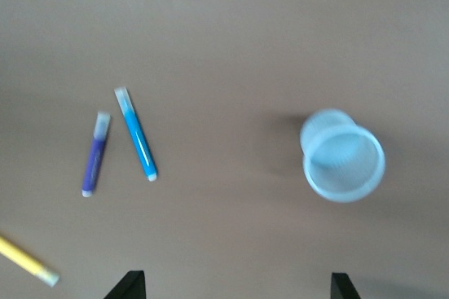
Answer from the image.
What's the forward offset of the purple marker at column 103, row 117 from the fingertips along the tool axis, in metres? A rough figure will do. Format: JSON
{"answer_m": 0.29}
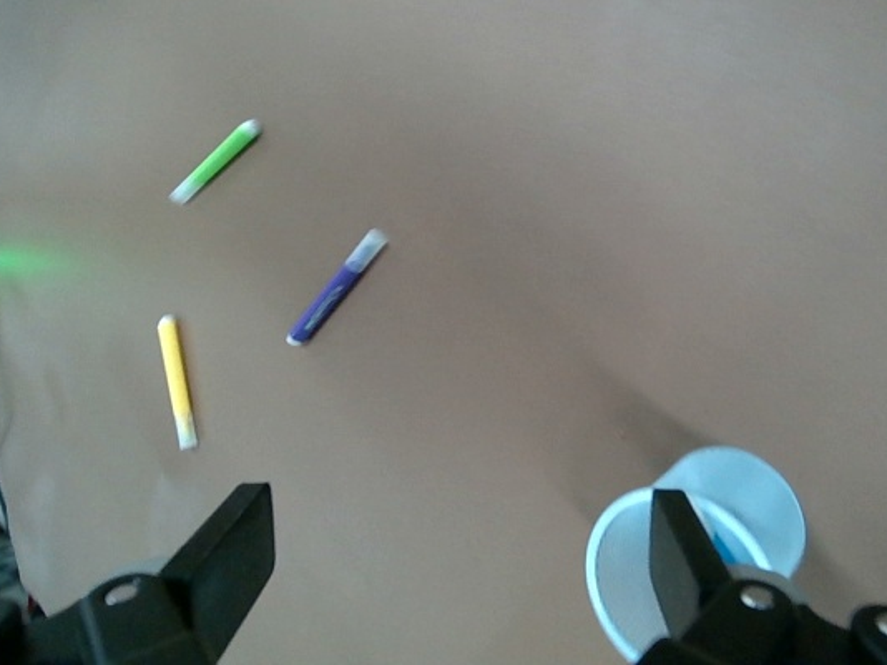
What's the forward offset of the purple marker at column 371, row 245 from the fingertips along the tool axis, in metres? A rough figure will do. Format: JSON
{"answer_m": 0.35}
